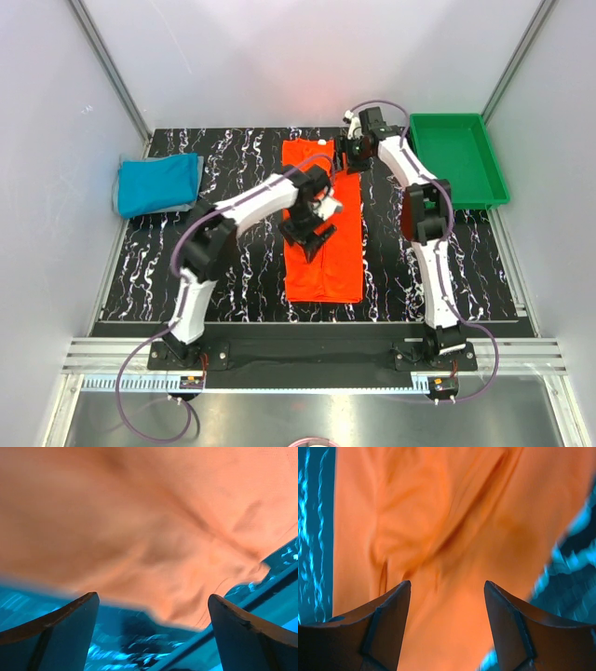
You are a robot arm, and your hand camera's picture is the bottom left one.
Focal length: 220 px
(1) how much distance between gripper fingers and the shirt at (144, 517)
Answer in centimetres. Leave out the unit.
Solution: 5.5
